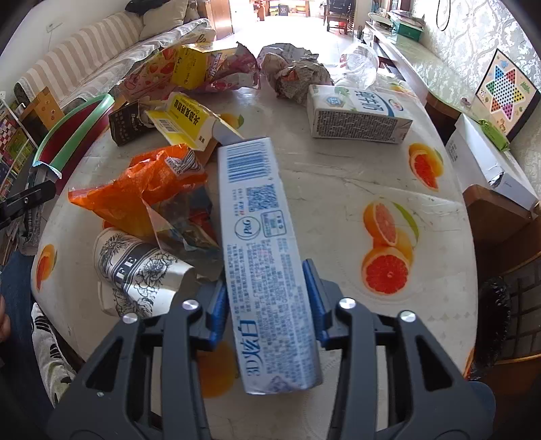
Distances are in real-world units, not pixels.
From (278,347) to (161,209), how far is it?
0.104 meters

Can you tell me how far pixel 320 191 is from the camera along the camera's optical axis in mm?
169

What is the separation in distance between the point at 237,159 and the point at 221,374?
0.471 feet

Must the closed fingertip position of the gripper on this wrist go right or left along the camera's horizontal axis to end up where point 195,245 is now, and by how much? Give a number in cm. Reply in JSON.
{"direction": "left", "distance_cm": 4.7}

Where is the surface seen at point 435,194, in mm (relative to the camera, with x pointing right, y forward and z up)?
(168, 161, 18)

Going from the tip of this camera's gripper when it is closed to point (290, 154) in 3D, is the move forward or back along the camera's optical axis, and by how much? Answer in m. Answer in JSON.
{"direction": "forward", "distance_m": 0.062}

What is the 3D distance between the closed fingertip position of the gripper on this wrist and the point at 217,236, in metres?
0.050

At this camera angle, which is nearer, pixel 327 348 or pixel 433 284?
pixel 327 348

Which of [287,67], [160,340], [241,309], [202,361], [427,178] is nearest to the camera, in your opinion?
[160,340]

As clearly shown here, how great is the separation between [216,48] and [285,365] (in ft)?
1.020

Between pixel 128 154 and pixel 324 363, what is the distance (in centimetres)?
29.4

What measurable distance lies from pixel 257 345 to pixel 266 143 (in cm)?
11.7

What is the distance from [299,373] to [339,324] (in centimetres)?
2.8

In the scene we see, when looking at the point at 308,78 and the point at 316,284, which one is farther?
the point at 308,78

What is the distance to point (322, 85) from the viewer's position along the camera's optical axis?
19.1 centimetres

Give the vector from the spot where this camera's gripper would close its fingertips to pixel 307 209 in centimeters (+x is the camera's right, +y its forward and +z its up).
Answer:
(2.9, 3.2, 3.9)

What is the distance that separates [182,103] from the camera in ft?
0.631

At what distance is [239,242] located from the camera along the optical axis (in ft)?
0.330

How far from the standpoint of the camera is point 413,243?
0.457 ft

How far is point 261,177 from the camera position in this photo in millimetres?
119

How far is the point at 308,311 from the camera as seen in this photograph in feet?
0.269

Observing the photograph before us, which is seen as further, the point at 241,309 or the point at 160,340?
the point at 241,309

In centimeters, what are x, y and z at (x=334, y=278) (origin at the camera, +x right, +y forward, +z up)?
(4.5, 13.3, -4.6)

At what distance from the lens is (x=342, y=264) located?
0.138 meters

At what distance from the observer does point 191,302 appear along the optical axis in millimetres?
77

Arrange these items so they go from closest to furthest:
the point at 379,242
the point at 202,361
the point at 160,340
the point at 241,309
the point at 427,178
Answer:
1. the point at 160,340
2. the point at 241,309
3. the point at 202,361
4. the point at 379,242
5. the point at 427,178

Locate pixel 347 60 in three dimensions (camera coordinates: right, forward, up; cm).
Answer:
(11.8, 23.5, 22.8)
